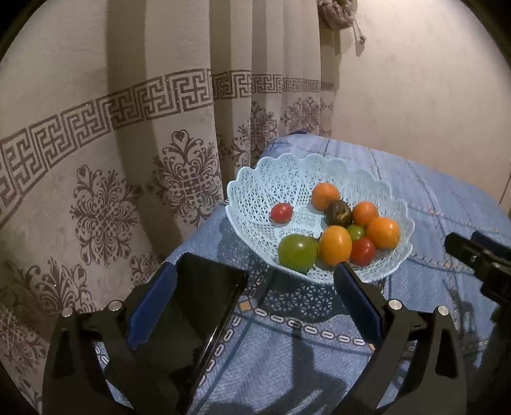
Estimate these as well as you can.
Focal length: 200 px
[request] Moving sideways, through which edge could the dark fruit at (338, 213) leave the frame only after the longer trip: right or left?
A. right
B. left
[reply] B
[request] If the dark fruit at (338, 213) were pushed to the left in the image, would it end up nearer the photo's centre?
A. no
B. yes
[reply] B
